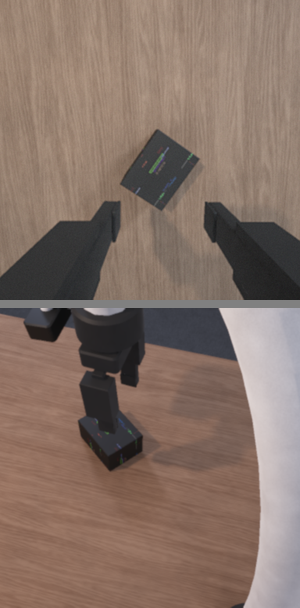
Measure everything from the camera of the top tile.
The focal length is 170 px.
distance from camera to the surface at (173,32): 215 mm
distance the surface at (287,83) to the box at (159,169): 216 mm
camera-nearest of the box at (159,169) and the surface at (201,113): the box at (159,169)
